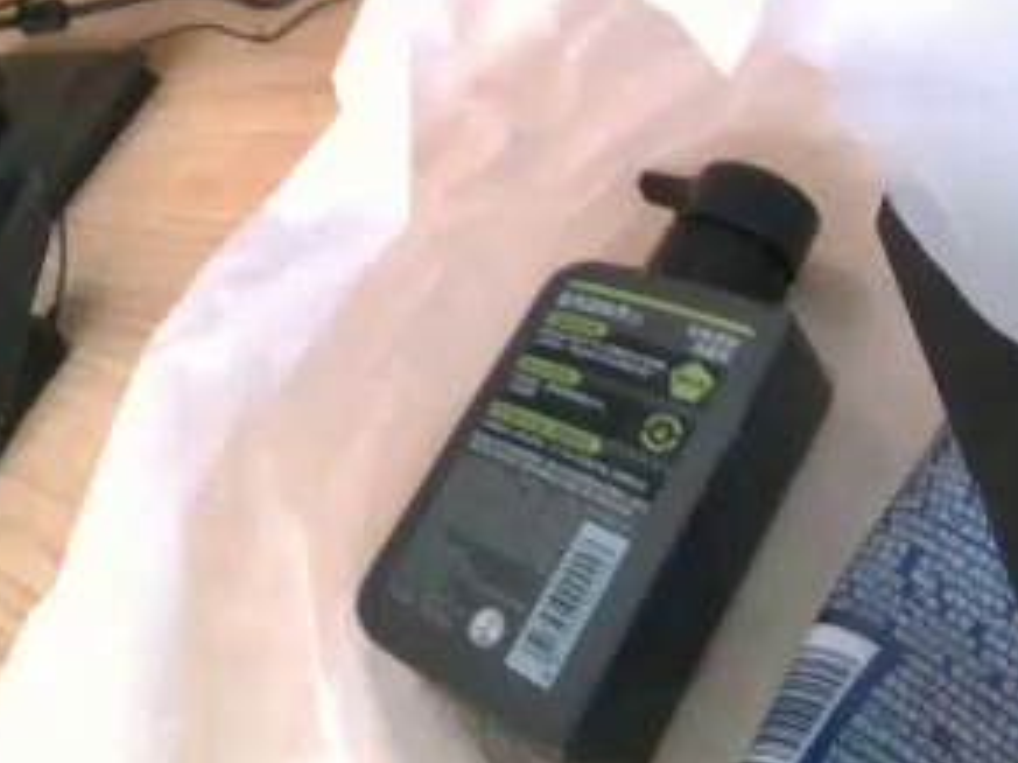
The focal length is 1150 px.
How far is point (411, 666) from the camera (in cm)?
24.5
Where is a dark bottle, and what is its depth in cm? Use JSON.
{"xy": [620, 477], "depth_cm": 24.1}
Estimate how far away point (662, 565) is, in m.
0.226
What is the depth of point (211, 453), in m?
0.226
